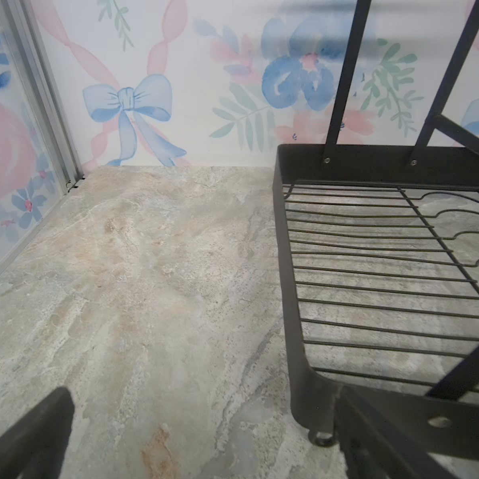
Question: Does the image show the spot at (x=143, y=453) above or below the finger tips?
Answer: below

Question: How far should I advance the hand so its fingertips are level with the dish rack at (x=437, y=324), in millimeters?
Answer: 103 millimeters

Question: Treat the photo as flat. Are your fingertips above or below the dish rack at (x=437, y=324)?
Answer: below

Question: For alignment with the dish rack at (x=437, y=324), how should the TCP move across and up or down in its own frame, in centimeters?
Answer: 19.1 centimeters to the right, then 6.2 centimeters down

